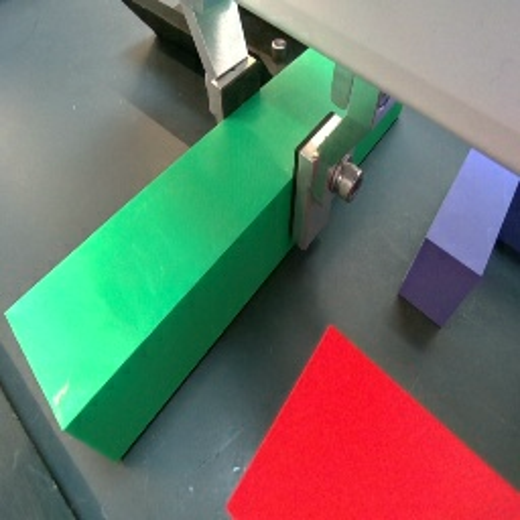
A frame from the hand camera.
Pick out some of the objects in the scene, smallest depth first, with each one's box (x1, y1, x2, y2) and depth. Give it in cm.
1. red block: [228, 329, 520, 520], 5.0 cm
2. purple rectangular block: [400, 150, 518, 325], 11.0 cm
3. purple rectangular block: [500, 187, 520, 254], 14.3 cm

